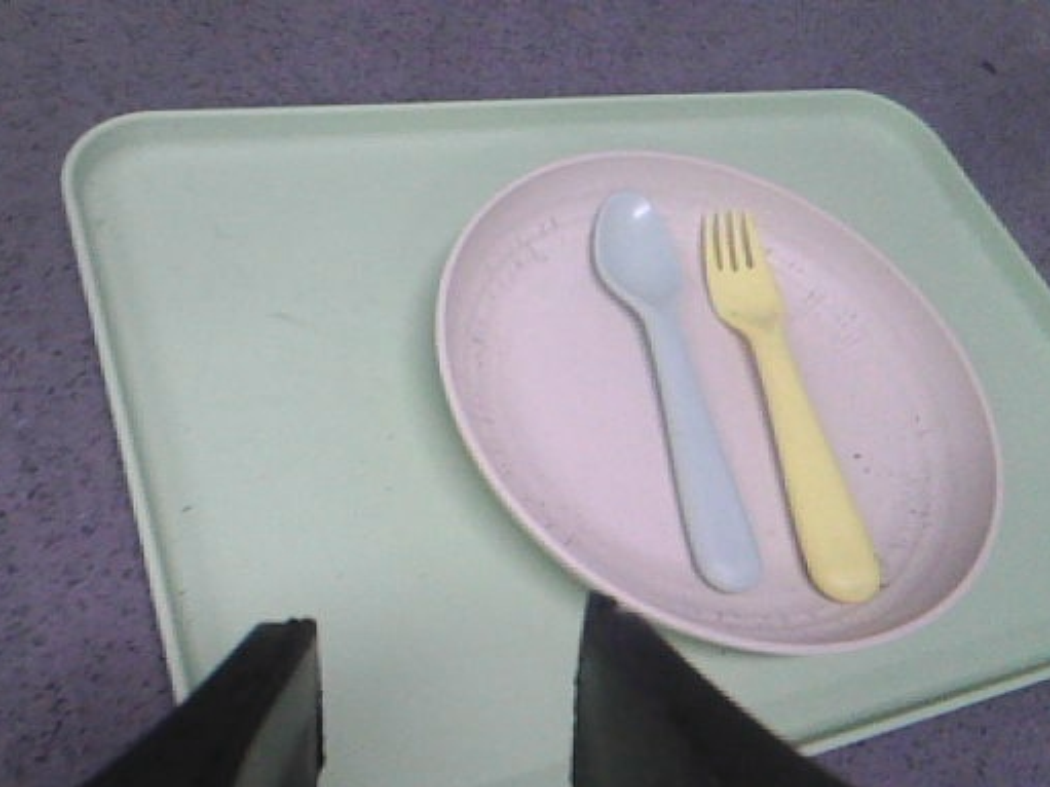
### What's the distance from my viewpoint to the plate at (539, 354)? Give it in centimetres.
I'd say 34.8cm.

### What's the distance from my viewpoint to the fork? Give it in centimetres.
I'd say 32.8cm.

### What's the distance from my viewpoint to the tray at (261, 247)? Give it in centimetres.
I'd say 34.7cm.

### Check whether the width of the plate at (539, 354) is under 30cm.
Yes

